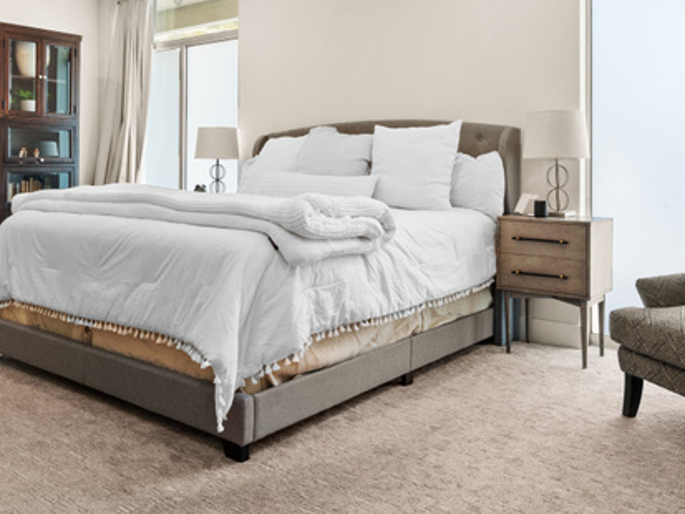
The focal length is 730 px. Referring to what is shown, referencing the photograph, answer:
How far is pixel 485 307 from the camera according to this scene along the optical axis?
422 centimetres

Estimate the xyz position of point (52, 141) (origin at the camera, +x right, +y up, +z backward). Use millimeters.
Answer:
(-2591, 1051, -6370)

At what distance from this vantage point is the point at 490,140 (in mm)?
4512

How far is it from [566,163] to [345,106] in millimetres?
1730

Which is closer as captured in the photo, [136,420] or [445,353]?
[136,420]

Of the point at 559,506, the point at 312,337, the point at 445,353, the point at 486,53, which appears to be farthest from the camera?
the point at 486,53

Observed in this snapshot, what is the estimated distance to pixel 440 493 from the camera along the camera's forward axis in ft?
8.02

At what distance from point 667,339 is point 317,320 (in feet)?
4.20

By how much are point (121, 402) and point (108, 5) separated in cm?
514

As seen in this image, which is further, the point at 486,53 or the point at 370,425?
the point at 486,53

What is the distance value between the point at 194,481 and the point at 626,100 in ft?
10.9

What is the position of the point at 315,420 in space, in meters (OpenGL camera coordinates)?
(-0.11, -0.64, -3.08)

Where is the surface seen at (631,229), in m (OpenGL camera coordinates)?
(1.75, 0.19, -4.43)

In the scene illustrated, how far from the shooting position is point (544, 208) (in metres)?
4.05

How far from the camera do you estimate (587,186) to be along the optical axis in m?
4.49

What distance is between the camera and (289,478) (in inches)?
100

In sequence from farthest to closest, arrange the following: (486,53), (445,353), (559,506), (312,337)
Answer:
1. (486,53)
2. (445,353)
3. (312,337)
4. (559,506)

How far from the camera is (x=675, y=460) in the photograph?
8.86ft

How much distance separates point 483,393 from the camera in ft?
11.4

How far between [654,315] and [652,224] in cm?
173

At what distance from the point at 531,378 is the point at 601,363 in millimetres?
544

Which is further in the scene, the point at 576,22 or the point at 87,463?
the point at 576,22

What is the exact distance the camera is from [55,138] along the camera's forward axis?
639 cm
